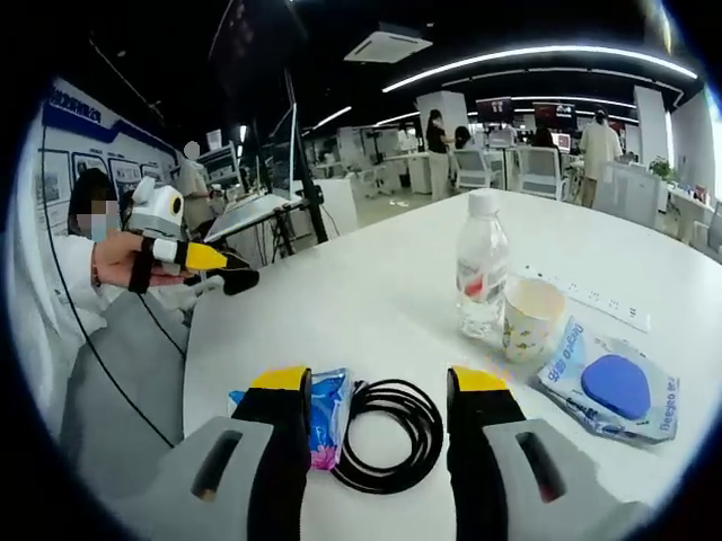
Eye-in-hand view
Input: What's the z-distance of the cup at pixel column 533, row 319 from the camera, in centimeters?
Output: Approximately 17.8 cm.
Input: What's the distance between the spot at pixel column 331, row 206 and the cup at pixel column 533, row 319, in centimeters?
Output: Estimated: 201.2 cm.
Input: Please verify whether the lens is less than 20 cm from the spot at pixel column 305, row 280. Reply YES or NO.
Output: NO
